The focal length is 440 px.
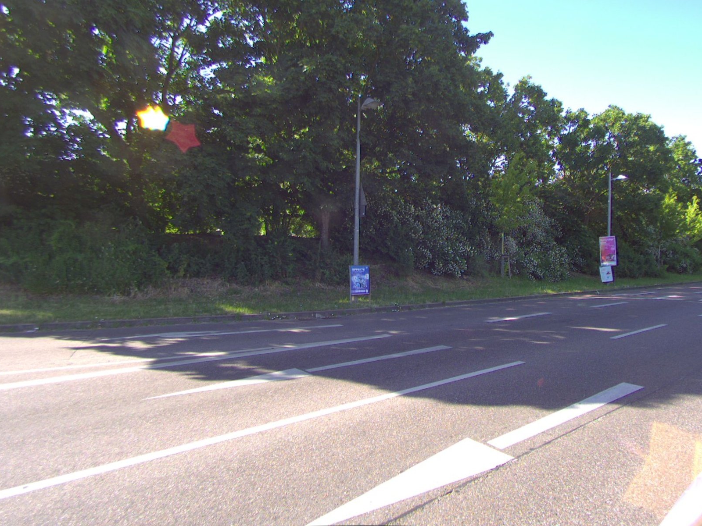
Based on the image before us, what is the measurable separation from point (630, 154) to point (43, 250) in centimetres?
3032

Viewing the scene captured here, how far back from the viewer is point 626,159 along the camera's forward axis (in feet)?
91.2

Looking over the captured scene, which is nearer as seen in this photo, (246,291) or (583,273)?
(246,291)

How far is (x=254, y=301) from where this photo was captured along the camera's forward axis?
13016mm

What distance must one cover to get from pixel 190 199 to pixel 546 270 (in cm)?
1881

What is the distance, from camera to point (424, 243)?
20.3 m

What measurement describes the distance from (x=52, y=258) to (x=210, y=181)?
4.71 meters

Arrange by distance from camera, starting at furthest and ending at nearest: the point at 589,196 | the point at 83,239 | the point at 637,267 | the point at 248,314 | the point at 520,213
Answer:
the point at 589,196, the point at 637,267, the point at 520,213, the point at 83,239, the point at 248,314

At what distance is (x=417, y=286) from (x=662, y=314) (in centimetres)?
842

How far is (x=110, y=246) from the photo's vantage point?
12.8 meters

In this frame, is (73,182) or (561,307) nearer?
(561,307)

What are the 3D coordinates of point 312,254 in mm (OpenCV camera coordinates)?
(-1420, -288, 16182)

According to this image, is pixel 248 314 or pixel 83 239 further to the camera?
pixel 83 239

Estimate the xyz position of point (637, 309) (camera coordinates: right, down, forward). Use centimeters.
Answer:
(872, 137, 1299)

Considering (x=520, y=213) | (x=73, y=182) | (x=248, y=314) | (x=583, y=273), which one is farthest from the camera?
(x=583, y=273)

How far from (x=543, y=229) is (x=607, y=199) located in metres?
7.49

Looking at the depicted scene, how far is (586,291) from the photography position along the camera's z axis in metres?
20.6

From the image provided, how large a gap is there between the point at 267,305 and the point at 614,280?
22371 millimetres

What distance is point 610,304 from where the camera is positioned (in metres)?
14.6

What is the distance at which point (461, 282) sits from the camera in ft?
65.9

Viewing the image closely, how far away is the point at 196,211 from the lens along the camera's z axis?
45.6 ft

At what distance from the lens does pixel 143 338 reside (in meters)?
8.26

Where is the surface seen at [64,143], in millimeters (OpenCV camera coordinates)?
(-9429, -3781, 14601)
